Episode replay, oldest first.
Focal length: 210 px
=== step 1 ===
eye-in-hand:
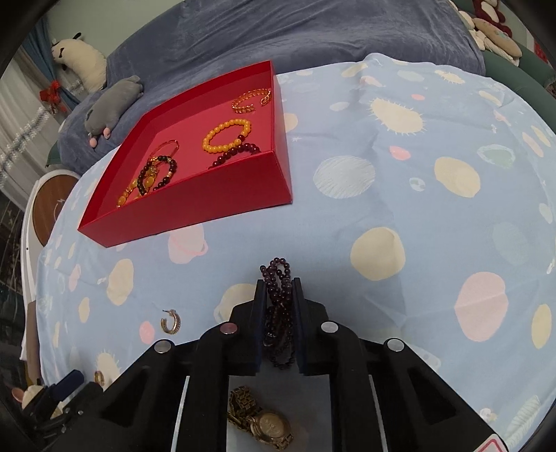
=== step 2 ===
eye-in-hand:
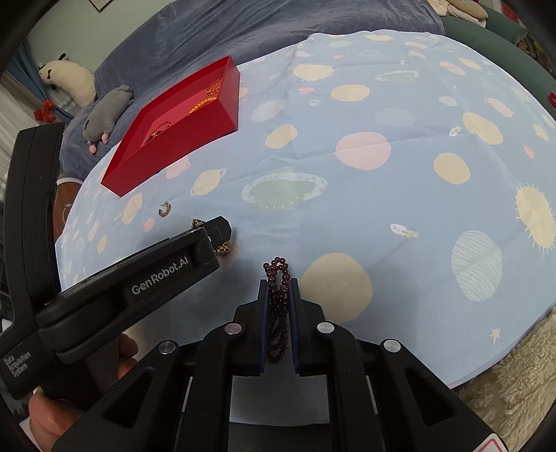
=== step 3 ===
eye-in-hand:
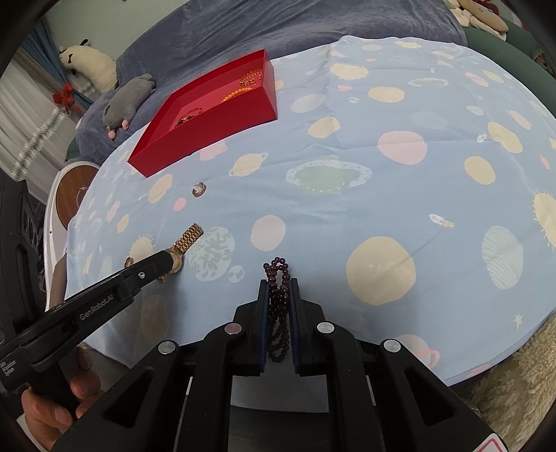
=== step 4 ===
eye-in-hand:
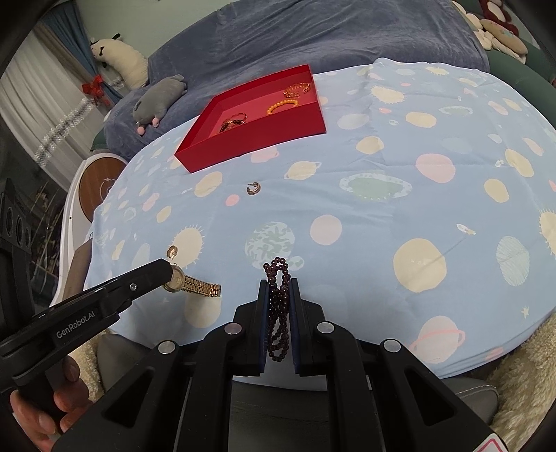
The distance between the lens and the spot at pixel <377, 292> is 14.7 centimeters.
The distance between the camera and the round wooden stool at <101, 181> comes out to 89.9 centimeters.
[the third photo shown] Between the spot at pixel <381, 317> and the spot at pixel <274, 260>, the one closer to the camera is the spot at pixel <381, 317>.
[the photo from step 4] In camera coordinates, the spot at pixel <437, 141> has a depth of 19.4 centimeters.
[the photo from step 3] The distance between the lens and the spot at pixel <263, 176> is 20.1 centimeters.
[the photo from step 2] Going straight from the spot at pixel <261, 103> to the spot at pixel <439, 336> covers 31.1 centimeters.
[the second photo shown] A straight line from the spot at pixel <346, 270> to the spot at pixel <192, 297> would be 12.1 centimeters long.
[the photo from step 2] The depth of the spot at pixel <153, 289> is 7.6 centimeters.
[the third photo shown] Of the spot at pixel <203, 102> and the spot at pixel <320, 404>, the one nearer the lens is the spot at pixel <320, 404>.
